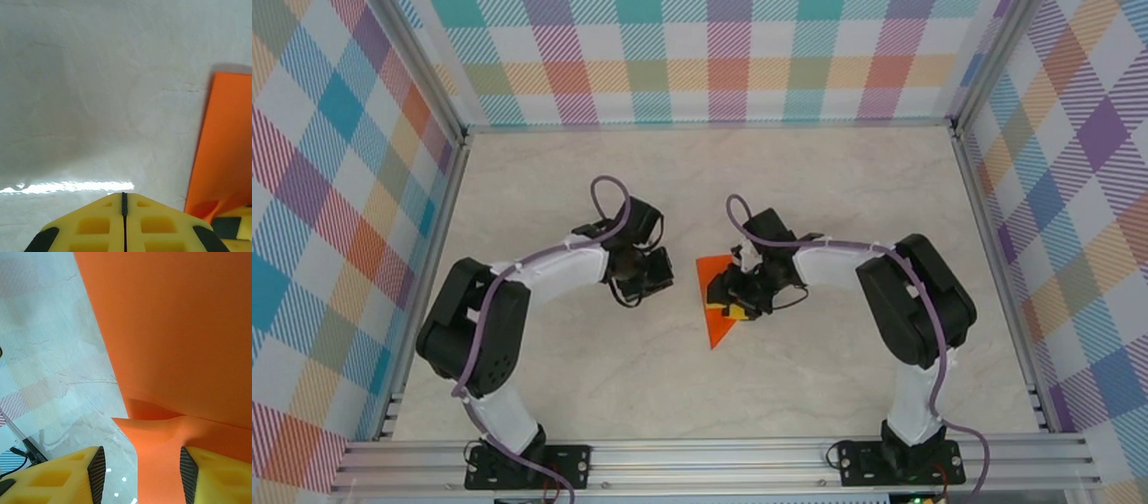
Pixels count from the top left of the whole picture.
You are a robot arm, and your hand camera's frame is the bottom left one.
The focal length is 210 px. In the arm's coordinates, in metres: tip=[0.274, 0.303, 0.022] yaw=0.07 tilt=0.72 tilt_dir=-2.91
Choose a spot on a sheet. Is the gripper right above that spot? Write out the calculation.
Sheet: pixel (210, 331)
Going straight down, the gripper lands at: (155, 444)
Error right in the image ≈ 0.016 m
Error up in the image ≈ 0.059 m
Image right, in the arm's axes = (cos(yaw), sin(yaw)) = (cos(0.07), sin(0.07)) = (0.998, 0.070)
Image up, in the arm's axes = (-sin(yaw), cos(yaw)) = (-0.070, 0.998)
Move = error right · image right + error up · image up = 0.016 · (0.998, 0.070) + 0.059 · (-0.070, 0.998) = (0.012, 0.060) m
New position = tip + move = (0.274, 0.303) + (0.012, 0.060) = (0.286, 0.363) m
Length of the move = √(0.012² + 0.060²) = 0.061 m
Lined up (within 0.02 m)? 0.061 ≥ 0.02, so no
